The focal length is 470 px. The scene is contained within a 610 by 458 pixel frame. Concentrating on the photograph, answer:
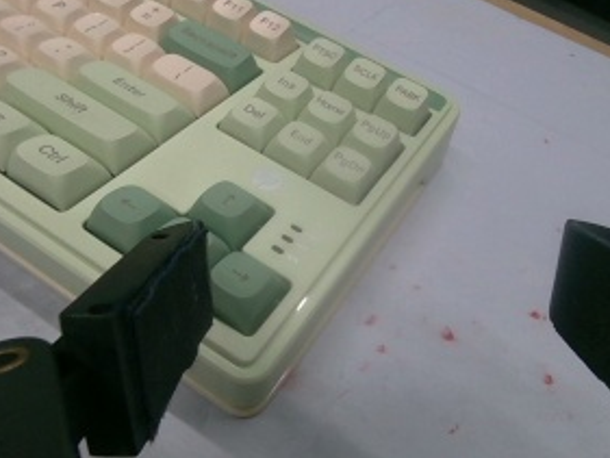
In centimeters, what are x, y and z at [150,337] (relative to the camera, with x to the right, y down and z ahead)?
(-2.3, 1.6, 7.3)

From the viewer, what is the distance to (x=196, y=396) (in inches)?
5.23

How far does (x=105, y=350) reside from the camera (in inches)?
2.59

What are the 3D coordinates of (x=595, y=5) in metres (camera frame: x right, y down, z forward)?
(0.870, -0.670, 1.340)

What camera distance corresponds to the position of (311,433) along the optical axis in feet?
0.43

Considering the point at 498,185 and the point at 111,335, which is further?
the point at 498,185

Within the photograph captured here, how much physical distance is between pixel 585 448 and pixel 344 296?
0.298 feet

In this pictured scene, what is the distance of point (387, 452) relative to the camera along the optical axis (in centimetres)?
13.1

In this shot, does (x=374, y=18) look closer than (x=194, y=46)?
No

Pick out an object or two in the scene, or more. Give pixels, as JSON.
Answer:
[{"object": "arrow keys", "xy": [211, 235]}]

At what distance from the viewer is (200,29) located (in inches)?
7.50

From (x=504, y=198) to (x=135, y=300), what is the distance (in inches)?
7.47

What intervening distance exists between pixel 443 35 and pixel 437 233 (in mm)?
189

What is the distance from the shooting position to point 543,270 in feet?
0.62

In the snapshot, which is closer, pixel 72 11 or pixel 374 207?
pixel 374 207

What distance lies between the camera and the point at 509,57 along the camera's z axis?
31.6 centimetres

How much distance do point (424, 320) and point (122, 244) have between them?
0.10 metres

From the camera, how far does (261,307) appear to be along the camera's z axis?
12.5 cm
